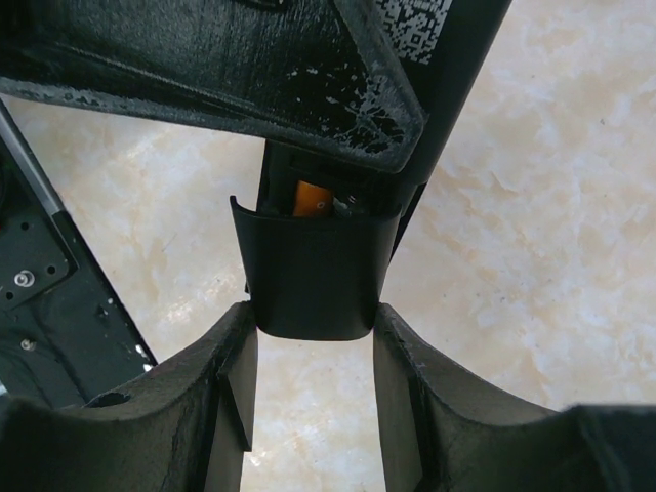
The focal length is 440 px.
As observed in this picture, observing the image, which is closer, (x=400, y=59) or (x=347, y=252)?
(x=400, y=59)

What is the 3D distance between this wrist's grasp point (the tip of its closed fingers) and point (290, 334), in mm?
13

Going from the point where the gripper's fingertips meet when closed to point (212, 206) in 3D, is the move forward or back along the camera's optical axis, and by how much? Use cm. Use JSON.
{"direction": "forward", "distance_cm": 20.1}

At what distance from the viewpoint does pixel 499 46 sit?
0.337m

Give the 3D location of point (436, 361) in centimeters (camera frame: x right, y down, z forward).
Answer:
(2.3, 2.4, 9.3)

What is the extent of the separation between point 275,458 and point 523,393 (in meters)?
0.206

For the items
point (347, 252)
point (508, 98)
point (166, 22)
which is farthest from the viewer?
point (508, 98)

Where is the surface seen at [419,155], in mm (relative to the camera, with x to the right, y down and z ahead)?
(19, -19, 93)

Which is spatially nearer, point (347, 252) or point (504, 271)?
point (347, 252)

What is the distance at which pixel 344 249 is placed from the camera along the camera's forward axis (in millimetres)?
122

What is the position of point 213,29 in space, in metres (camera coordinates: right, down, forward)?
(-0.018, -0.034, 0.070)

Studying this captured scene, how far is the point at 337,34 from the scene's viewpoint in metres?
0.069

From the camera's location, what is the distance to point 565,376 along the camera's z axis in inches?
13.66

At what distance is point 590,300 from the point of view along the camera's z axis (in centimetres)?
34.4

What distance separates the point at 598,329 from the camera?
1.131 ft

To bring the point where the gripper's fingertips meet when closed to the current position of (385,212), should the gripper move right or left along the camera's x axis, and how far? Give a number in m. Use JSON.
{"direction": "right", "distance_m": 0.020}

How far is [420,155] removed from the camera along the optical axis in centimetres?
9.3

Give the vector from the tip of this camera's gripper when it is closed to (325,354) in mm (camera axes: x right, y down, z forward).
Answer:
(2, 65, 203)

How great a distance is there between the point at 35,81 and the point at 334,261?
0.260ft

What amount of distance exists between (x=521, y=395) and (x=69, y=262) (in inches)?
14.66

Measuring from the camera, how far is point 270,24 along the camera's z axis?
6.9cm

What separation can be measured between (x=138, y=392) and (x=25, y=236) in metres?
0.341

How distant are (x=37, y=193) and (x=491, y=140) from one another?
14.20 inches

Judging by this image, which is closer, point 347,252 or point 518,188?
point 347,252

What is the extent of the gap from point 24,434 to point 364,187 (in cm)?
9.2

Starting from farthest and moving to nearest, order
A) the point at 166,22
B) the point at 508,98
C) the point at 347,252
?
the point at 508,98 > the point at 347,252 > the point at 166,22

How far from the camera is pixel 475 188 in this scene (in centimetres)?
34.3
